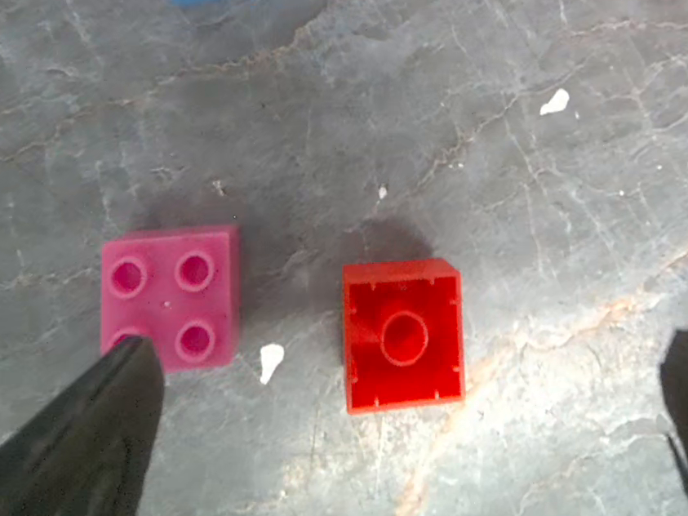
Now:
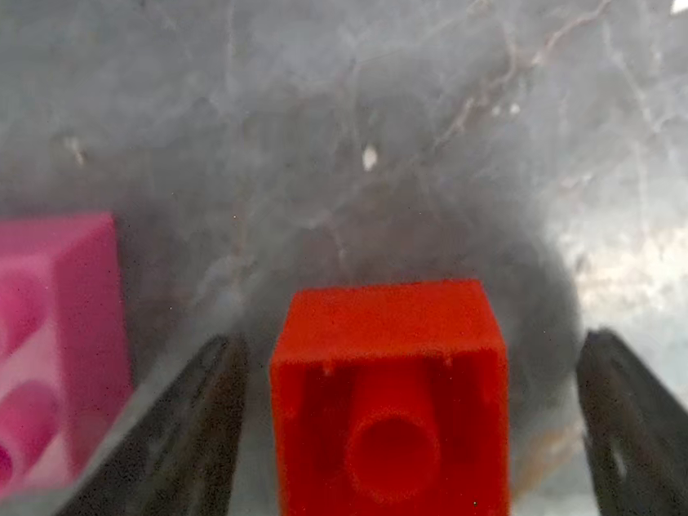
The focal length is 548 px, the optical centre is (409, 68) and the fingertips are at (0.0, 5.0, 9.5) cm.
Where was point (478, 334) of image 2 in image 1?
[447, 269]
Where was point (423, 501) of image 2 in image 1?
[419, 364]
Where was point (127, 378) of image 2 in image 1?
[240, 322]
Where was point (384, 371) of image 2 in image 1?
[400, 289]
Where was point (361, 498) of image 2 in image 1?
[388, 363]
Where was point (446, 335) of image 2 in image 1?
[431, 269]
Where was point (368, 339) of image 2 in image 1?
[392, 271]
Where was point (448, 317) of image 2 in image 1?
[430, 269]
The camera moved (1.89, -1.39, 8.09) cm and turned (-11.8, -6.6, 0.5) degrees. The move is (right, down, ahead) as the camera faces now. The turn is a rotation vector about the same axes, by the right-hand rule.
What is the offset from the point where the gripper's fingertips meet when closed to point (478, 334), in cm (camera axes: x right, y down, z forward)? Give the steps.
Match in image 1: (447, 269)
Lens distortion: small
With the camera's turn undone = (447, 269) rotated by (11.8, 6.6, -0.5) degrees = (509, 150)
Disparity in y = 150 - 334 = -184 px
Pixels from centre = 150 - 68 = 82 px
Depth = (focal length × move down - pixels from centre × move ahead) / disparity = (548 × (-1.39) - 82 × 8.09) / (-184) = (-761.72 - 663.38) / (-184) = -1425.1 / (-184) = 7.7 cm
Right of the camera ≈ 1.0 cm
Down from the camera ≈ 3.5 cm
From the fingertips = (right, down, depth) - fingertips = (1.0, 3.5, 7.7) - (0.0, 5.0, 9.5) = (1.0, -1.5, -1.8) cm
If I closed now, would that point be between the fingertips? no
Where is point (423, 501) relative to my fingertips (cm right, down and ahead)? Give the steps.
Match in image 1: (419, 364)
Lens distortion: small
With the camera's turn undone = (419, 364) rotated by (11.8, 6.6, -0.5) degrees = (481, 233)
Disparity in y = 233 - 501 = -268 px
Pixels from centre = 233 - 68 = 165 px
Depth = (focal length × move down - pixels from centre × move ahead) / disparity = (548 × (-1.39) - 165 × 8.09) / (-268) = (-761.72 - 1334.85) / (-268) = -2096.57 / (-268) = 7.8 cm
Right of the camera ≈ 0.2 cm
Down from the camera ≈ 5.8 cm
From the fingertips = (right, down, depth) - fingertips = (0.2, 5.8, 7.8) - (0.0, 5.0, 9.5) = (0.2, 0.8, -1.7) cm
If I closed now, would that point be between the fingertips? yes
